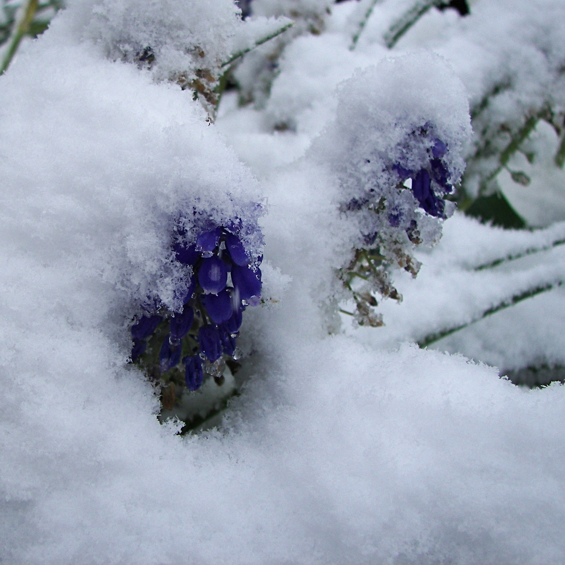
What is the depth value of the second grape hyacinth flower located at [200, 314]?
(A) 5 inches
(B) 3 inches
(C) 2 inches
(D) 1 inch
A
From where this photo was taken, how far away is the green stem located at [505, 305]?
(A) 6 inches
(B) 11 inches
A
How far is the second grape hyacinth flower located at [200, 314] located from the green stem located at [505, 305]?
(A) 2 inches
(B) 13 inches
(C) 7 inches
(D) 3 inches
D
